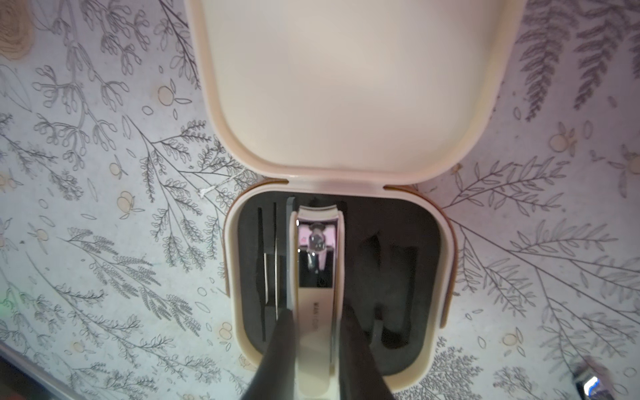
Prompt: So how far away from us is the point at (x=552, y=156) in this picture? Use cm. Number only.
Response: 10.1

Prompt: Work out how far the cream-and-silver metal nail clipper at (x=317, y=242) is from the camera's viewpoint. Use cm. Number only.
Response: 8.2

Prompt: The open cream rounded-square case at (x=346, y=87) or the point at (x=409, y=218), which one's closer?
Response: open cream rounded-square case at (x=346, y=87)

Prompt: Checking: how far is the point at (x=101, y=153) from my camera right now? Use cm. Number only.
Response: 13.3

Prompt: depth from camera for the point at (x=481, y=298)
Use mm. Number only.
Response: 122

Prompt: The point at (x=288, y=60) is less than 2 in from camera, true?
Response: No.

